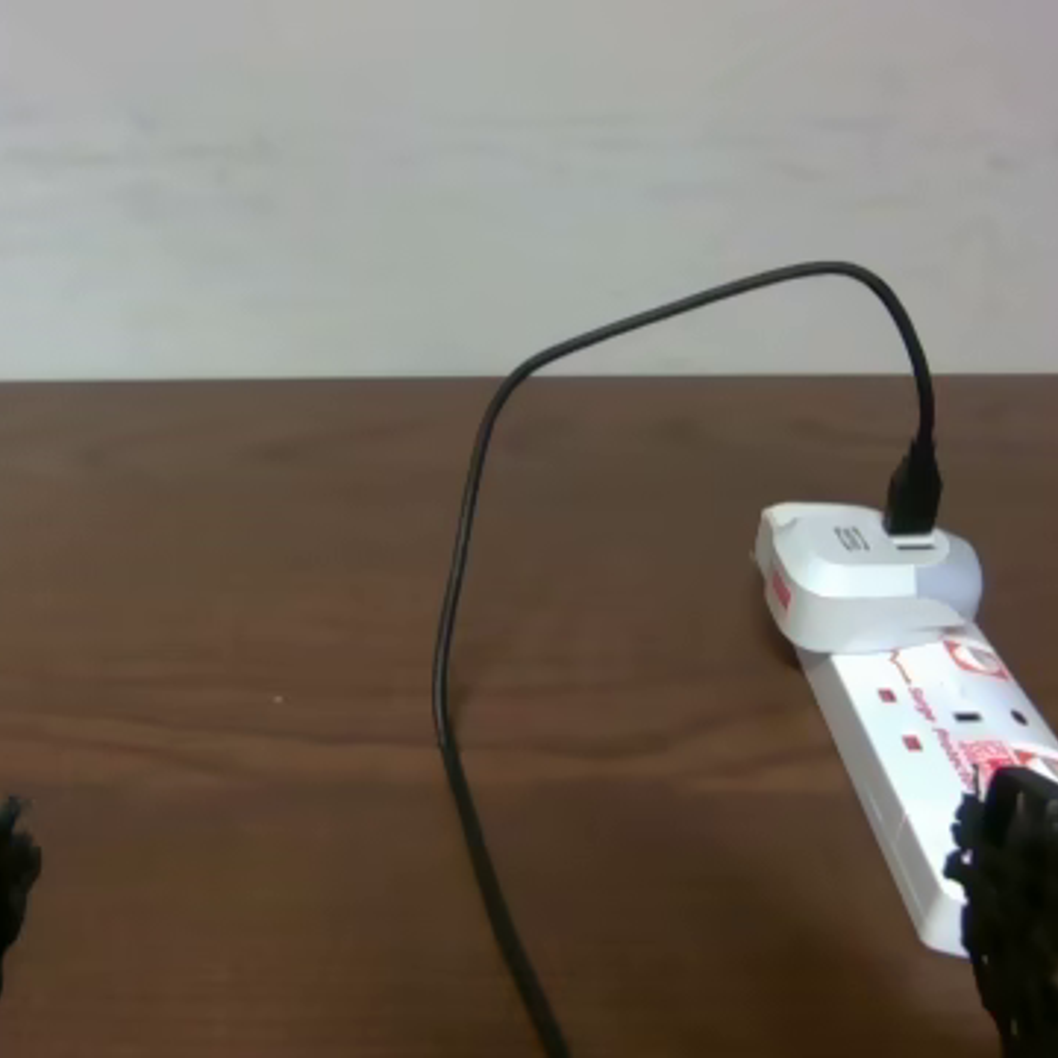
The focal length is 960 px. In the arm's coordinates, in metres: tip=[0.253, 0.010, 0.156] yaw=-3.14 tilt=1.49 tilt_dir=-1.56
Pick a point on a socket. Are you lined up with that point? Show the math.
Socket: pixel (921, 706)
Where the gripper would land if lowered straight down: below the picture
Offset right in the picture ≈ 0.144 m
Offset up in the picture ≈ 0.182 m
Picture right, in the arm's axes = (cos(yaw), sin(yaw)) = (cos(-3.14), sin(-3.14)) = (-1.000, -0.002)
Picture up, in the arm's axes = (-sin(yaw), cos(yaw)) = (0.002, -1.000)
Move = offset right × picture right + offset up × picture up = 0.144 × (-1.000, -0.002) + 0.182 × (0.002, -1.000) = (-0.144, -0.182) m
Goal = tip + move = (0.253, 0.010) + (-0.144, -0.182) = (0.109, -0.172) m
Length of the move = √((-0.144)² + (-0.182)²) = 0.232 m
Lined up (within 0.02 m)? 0.232 ≥ 0.02, so no
